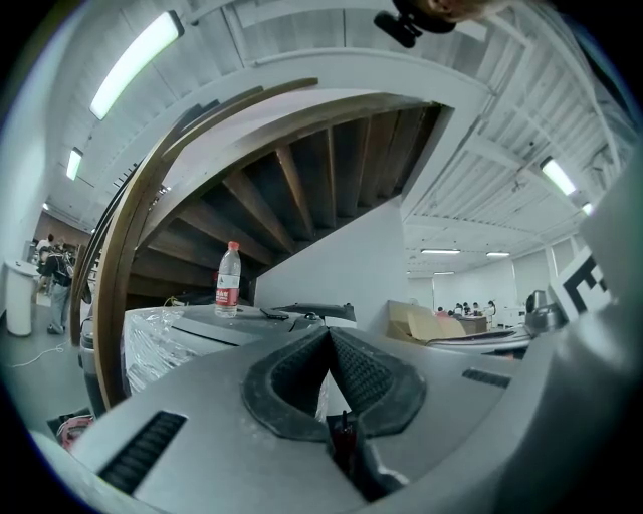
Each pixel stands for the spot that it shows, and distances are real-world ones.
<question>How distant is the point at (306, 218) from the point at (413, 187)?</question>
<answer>1.20 m</answer>
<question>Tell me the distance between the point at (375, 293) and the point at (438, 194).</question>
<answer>1.64 m</answer>
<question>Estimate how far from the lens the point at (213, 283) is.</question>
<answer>1.01 m</answer>
